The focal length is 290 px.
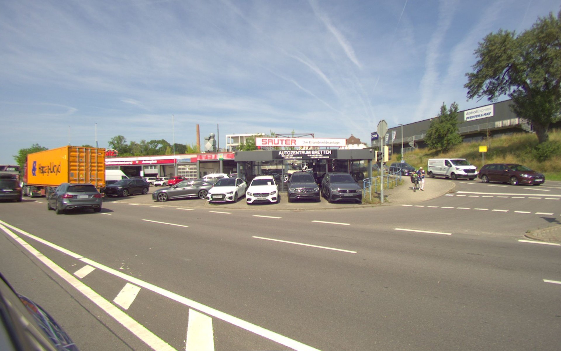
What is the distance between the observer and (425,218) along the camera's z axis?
37.0 ft

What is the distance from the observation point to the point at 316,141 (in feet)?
82.2

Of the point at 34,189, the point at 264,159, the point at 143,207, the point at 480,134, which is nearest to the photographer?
the point at 143,207

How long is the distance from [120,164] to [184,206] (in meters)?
44.9

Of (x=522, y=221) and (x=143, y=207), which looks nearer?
(x=522, y=221)

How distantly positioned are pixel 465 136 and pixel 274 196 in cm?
5707

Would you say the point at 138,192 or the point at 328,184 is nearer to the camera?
the point at 328,184

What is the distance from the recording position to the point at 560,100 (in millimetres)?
27445

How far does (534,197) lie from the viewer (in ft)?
46.5

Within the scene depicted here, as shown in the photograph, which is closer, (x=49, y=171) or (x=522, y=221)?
(x=522, y=221)

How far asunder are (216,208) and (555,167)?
2880 cm

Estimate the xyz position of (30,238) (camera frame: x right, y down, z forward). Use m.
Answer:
(-6.46, 1.65, 7.68)

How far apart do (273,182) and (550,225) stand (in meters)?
12.8

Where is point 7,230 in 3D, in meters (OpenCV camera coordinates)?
(-8.35, 1.69, 9.06)

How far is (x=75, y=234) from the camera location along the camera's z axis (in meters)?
8.54

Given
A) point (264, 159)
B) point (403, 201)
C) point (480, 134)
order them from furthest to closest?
point (480, 134) > point (264, 159) > point (403, 201)

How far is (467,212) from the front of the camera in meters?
11.9

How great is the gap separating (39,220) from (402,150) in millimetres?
79022

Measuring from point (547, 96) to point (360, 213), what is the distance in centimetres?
2930

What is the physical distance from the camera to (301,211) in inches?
595

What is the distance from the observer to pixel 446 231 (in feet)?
28.9

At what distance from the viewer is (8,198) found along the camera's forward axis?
66.9 feet

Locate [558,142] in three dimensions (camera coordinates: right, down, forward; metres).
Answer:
(27.54, -3.05, 28.46)
